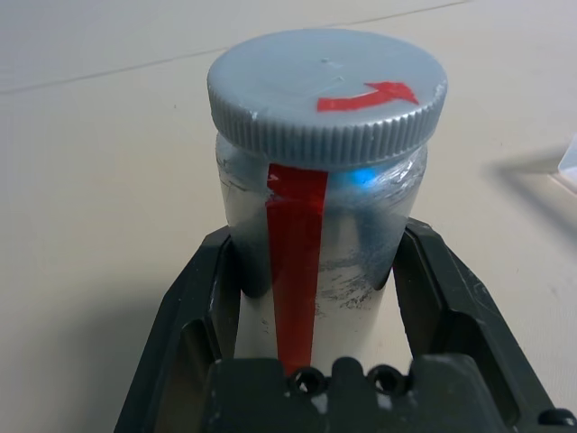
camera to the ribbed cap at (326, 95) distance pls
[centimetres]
Somewhere near 6.8 cm.
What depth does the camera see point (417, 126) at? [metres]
I'd say 0.065 m.
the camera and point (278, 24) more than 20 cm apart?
Yes
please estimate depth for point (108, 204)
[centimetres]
Around 20.0 cm.
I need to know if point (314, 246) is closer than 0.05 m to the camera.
No
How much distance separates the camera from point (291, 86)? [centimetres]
It's roughly 7.1 cm from the lens.
